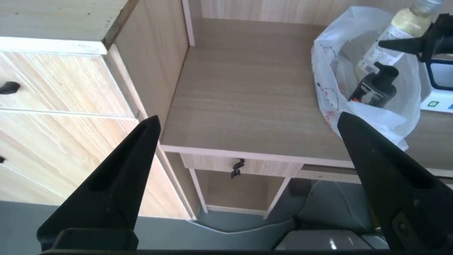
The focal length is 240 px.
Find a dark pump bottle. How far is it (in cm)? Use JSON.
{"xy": [375, 91], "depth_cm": 46.2}
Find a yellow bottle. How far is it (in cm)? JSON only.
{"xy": [411, 21], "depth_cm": 35.6}
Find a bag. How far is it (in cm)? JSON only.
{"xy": [343, 42], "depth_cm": 60.7}
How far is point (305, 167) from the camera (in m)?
0.59
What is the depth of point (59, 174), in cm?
67.9
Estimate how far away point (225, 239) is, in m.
1.07
